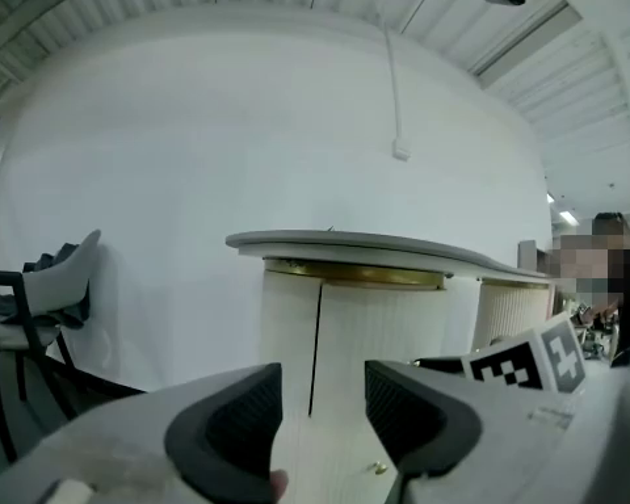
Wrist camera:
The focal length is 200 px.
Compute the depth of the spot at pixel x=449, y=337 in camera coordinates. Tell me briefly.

It's roughly 33.5 inches from the lens.

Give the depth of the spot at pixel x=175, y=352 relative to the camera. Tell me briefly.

Estimated at 24.7 inches.

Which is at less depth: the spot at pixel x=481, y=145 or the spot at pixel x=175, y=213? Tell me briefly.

It's the spot at pixel x=175, y=213.

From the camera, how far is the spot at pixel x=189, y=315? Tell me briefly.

It's about 25.7 inches away.

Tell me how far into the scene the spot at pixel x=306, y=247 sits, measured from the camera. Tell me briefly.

Looks like 7.7 inches.

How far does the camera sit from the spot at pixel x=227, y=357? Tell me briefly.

Approximately 26.3 inches.

